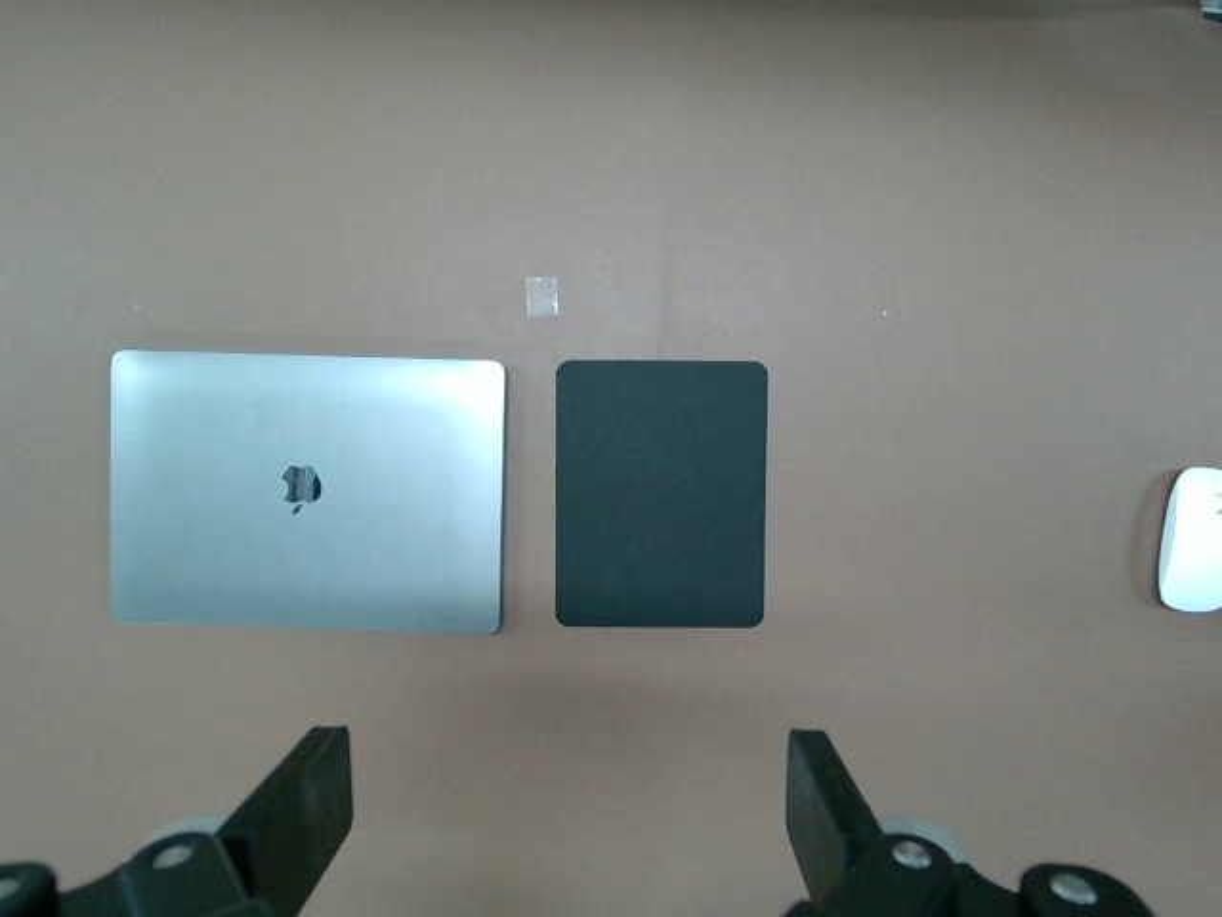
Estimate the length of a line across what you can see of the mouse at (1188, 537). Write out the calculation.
True span ≈ 11.2 cm
Edge pixels: (1188, 469), (1188, 612)
Span in pixels = 612 - 469 = 143 px
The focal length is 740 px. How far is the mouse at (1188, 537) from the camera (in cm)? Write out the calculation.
Depth = focal length × true span / span in pixels = 740 × 11.2 / 143 = 58.0 cm
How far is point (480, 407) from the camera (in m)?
0.564
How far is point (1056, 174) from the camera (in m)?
0.564
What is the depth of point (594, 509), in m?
0.577
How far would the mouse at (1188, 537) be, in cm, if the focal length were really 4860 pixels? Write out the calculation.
Depth = focal length × true span / span in pixels = 4860 × 11.2 / 143 = 380.6 cm
